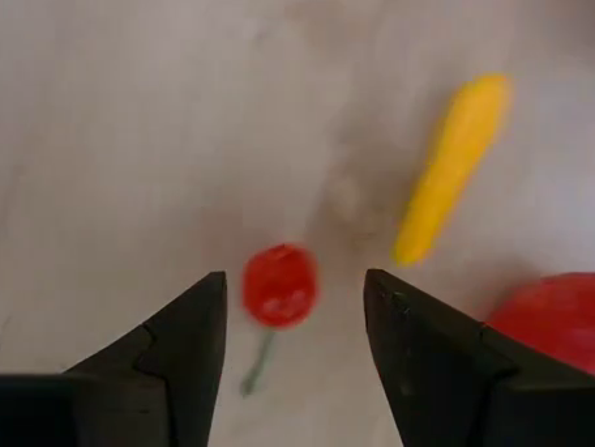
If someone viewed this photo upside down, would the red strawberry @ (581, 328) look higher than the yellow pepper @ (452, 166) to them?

Yes.

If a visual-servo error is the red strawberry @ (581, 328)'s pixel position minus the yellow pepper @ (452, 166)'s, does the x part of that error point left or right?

Right.

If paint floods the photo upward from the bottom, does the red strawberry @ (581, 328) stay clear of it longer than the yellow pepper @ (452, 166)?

No.

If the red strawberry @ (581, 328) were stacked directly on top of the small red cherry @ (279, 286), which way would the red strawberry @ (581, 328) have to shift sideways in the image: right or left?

Left.

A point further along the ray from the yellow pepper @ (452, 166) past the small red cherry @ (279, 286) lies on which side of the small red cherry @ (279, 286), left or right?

Left.

